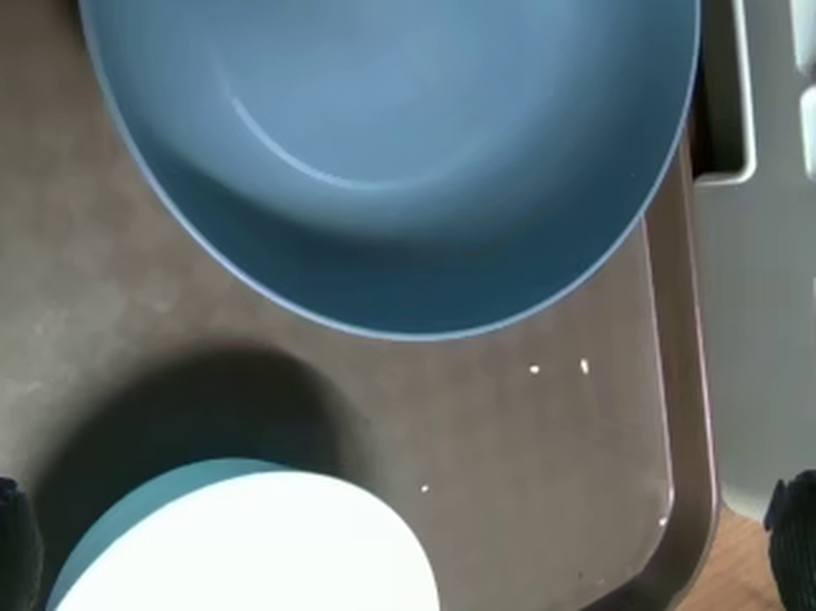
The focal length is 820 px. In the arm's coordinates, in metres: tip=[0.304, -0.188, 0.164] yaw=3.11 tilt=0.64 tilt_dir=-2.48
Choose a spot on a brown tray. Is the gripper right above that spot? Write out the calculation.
Brown tray: at (41, 349)
Where the gripper would land: (108, 306)
Offset right in the image ≈ -0.018 m
Offset up in the image ≈ -0.012 m
Image right, in the arm's axes = (cos(yaw), sin(yaw)) = (cos(3.11), sin(3.11)) = (-1.000, 0.032)
Image up, in the arm's axes = (-sin(yaw), cos(yaw)) = (-0.032, -1.000)
Move = offset right · image right + offset up · image up = -0.018 · (-1.000, 0.032) + (-0.012) · (-0.032, -1.000) = (0.018, 0.011) m
New position = tip + move = (0.304, -0.188) + (0.018, 0.011) = (0.322, -0.177) m
Distance to move = √(0.018² + 0.011²) = 0.021 m
Lined up (within 0.02 m)? 0.021 ≥ 0.02, so no
